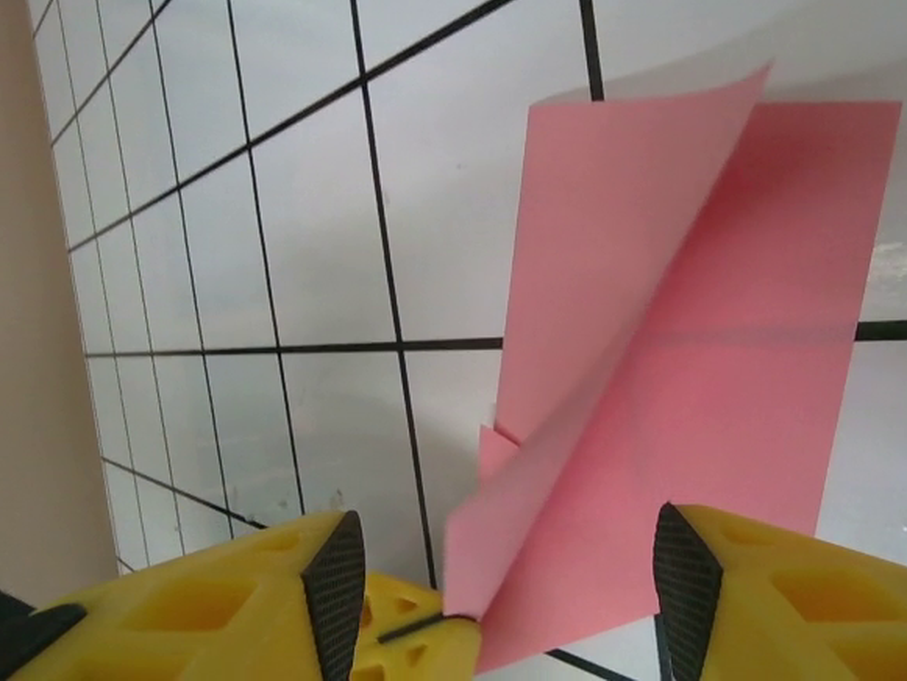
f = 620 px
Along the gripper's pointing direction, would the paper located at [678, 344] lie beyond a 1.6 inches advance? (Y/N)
Y
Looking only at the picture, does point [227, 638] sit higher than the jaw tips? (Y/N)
N
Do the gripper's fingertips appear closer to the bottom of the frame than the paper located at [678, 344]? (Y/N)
Y
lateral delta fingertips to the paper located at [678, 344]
right by 1.7 inches
